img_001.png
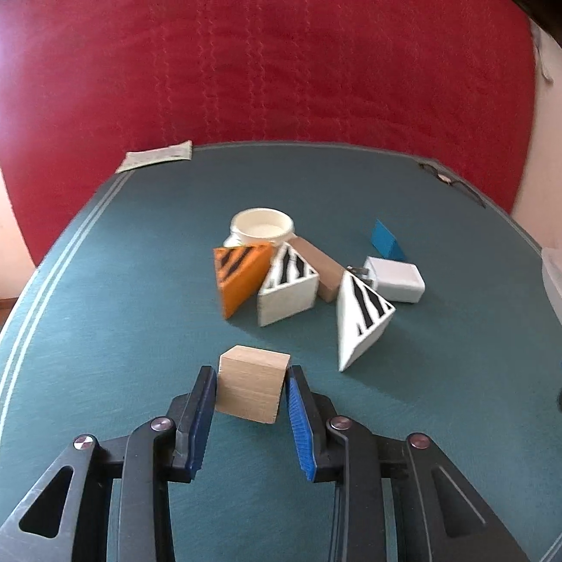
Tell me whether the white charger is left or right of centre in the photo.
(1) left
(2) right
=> (2)
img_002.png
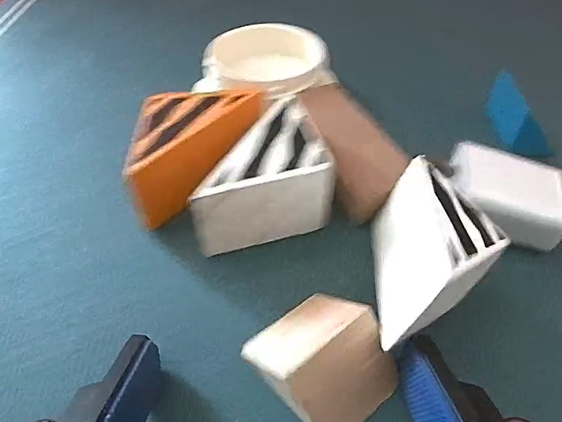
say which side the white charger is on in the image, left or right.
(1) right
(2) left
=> (1)
